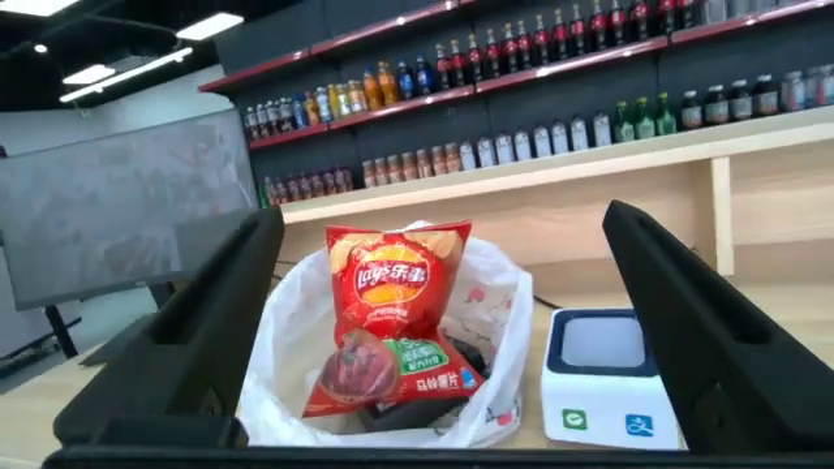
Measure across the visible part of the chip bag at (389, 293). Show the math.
True size: about 15.8 cm
Edge pixels: (387, 234), (393, 403)
Size in the image = sqrt((393 - 387)^2 + (403 - 234)^2) = 169 px
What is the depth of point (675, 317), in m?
0.09
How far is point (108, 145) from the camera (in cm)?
72.6
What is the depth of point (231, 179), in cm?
73.1
